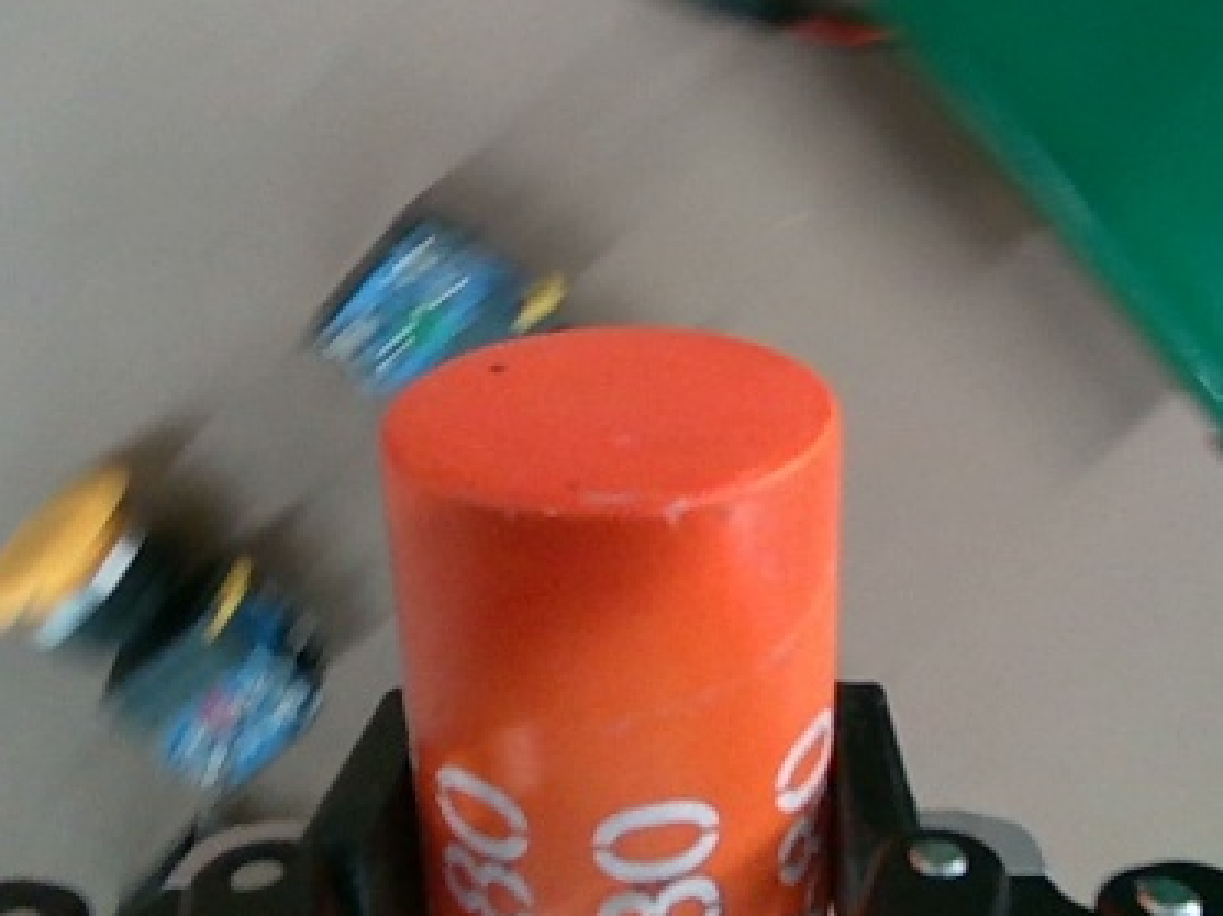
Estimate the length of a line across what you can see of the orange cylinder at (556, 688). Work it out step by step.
True size ≈ 4.2 cm
Opposite edges: (407, 688), (832, 688)
Size in pixels = 832 - 407 = 425 px
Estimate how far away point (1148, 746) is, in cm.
41.2
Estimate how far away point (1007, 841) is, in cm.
34.4
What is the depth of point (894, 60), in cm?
32.0
